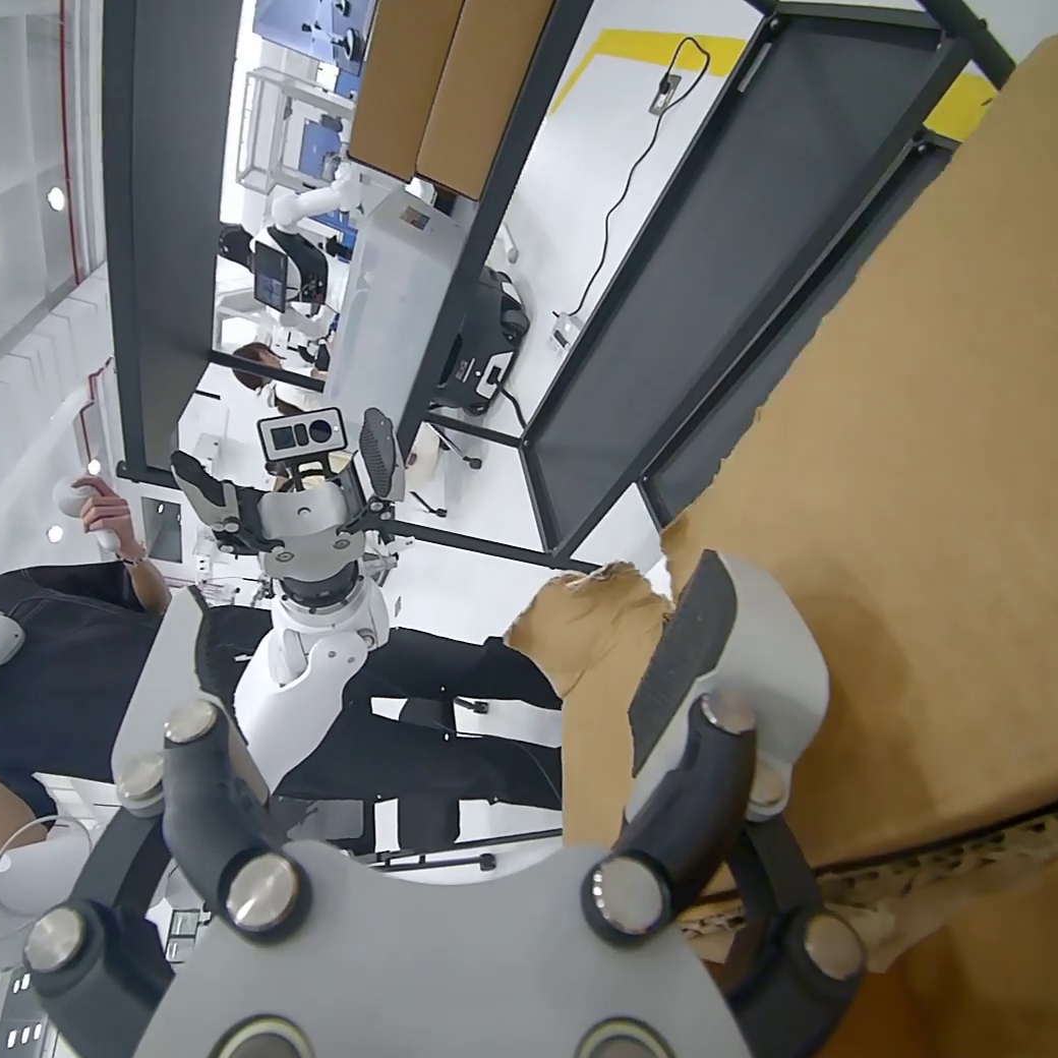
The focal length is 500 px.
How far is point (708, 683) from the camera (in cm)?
7.8
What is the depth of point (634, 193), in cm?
135.6
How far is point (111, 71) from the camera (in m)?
0.338
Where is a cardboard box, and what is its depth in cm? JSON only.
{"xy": [495, 39], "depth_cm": 34.8}
